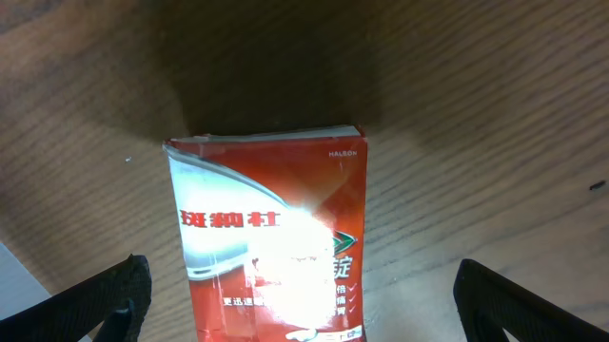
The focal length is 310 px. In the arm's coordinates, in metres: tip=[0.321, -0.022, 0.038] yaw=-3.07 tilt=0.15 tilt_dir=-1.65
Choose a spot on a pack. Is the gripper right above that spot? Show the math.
Pack: pixel (269, 188)
Where the gripper would land: (300, 253)
Gap right in the image ≈ -0.010 m
Gap up in the image ≈ 0.025 m
Image right, in the arm's axes = (cos(yaw), sin(yaw)) = (cos(-3.07), sin(-3.07)) = (-0.997, -0.072)
Image up, in the arm's axes = (-sin(yaw), cos(yaw)) = (0.072, -0.997)
Move = gap right × image right + gap up × image up = -0.010 × (-0.997, -0.072) + 0.025 × (0.072, -0.997) = (0.012, -0.024) m
New position = tip + move = (0.321, -0.022) + (0.012, -0.024) = (0.333, -0.046) m
Length of the move = √(0.012² + (-0.024)²) = 0.027 m
Lined up (within 0.02 m)? 0.027 ≥ 0.02, so no
